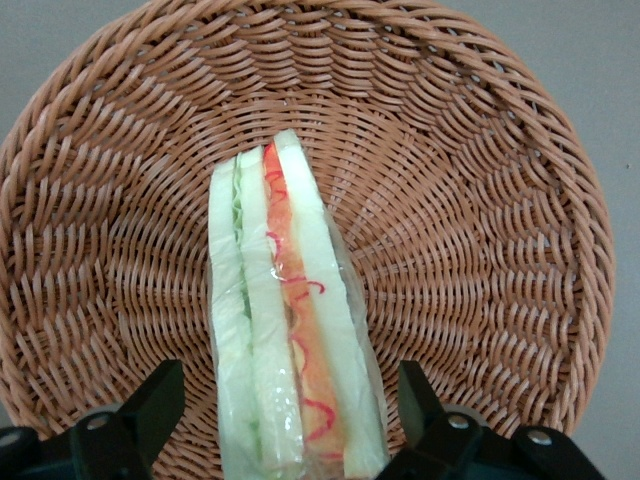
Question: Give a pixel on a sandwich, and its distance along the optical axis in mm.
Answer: <291, 341>, 126 millimetres

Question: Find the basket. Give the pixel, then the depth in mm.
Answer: <480, 200>, 211 millimetres

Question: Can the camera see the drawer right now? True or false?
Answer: False.

